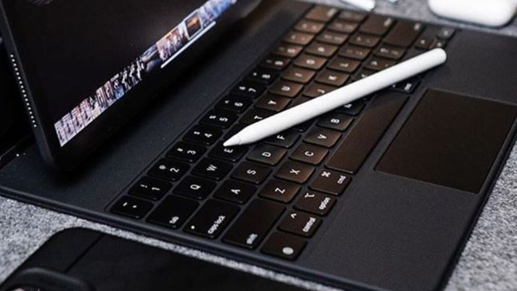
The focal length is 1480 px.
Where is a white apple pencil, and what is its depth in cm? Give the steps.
Pixel: (339, 98)
Edges: (224, 145), (445, 53)
Size in pixels = sqrt((445 - 224)^2 + (145 - 53)^2) = 239 px
Actual size: about 15.4 cm
Depth = focal length * actual size / size in pixels = 1480 * 15.4 / 239 = 95.4 cm
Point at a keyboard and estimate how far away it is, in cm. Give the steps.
Pixel: (286, 160)
Edges: (172, 229), (417, 21)
Size in pixels = sqrt((417 - 172)^2 + (229 - 21)^2) = 321 px
Actual size: about 19.8 cm
Depth = focal length * actual size / size in pixels = 1480 * 19.8 / 321 = 91.3 cm
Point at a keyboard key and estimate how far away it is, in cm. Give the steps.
Pixel: (366, 133)
Edges: (336, 169), (398, 94)
Size in pixels = sqrt((398 - 336)^2 + (169 - 94)^2) = 97 px
Actual size: about 6.1 cm
Depth = focal length * actual size / size in pixels = 1480 * 6.1 / 97 = 93.1 cm
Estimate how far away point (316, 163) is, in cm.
90.2
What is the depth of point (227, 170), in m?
0.895
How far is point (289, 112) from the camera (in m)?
0.934
